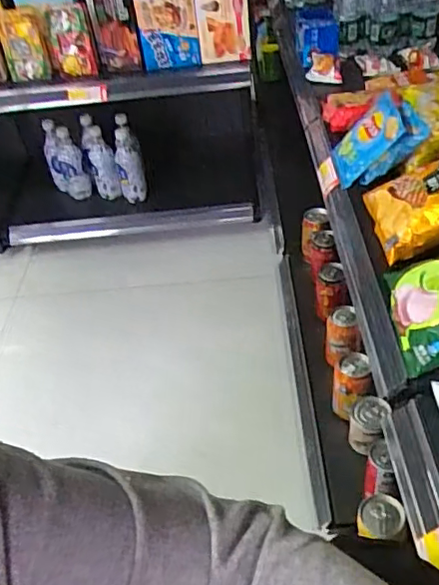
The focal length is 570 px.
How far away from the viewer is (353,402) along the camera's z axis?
89.9 centimetres

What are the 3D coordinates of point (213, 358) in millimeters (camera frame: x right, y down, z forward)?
(-16, 164, 1394)

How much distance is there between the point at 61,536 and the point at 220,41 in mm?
1162

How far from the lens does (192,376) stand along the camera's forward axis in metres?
1.418

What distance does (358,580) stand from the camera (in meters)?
0.354

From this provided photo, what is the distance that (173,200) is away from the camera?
1461mm

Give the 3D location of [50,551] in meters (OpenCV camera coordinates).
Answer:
(-0.091, 0.139, 0.306)

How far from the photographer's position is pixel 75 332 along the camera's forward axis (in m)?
1.462

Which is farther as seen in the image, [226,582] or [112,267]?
[112,267]

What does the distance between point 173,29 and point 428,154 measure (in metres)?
0.675

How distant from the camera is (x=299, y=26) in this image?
1.214 metres

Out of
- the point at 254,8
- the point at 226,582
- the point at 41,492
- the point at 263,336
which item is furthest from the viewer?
the point at 254,8

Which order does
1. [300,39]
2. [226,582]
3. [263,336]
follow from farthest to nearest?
1. [263,336]
2. [300,39]
3. [226,582]

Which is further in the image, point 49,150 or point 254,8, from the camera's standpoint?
point 254,8

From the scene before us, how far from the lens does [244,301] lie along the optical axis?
1.374m

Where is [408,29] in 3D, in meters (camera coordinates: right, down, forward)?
(0.407, -0.565, 1.213)

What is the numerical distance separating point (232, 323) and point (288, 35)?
67.4cm

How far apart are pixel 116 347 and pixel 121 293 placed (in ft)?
0.453

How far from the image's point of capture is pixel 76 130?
1.418 meters

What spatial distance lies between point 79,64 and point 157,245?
0.448 metres

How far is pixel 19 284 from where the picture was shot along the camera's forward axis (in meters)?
1.471

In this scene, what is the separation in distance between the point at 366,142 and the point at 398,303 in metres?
0.336

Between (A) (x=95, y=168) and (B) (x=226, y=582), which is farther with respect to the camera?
(A) (x=95, y=168)
